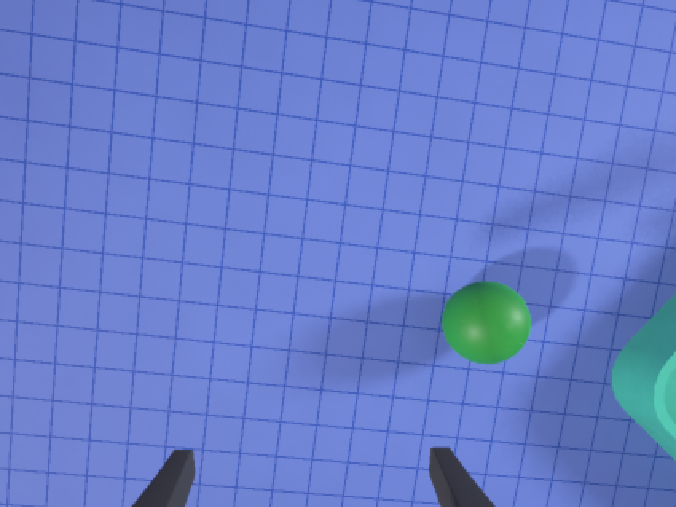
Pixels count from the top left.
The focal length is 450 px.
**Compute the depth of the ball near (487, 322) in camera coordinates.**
20 cm

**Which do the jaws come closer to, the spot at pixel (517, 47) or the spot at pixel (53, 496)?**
The spot at pixel (53, 496)

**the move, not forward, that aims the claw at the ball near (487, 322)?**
Right 8 cm, then up 1 cm

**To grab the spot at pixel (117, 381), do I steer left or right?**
Left

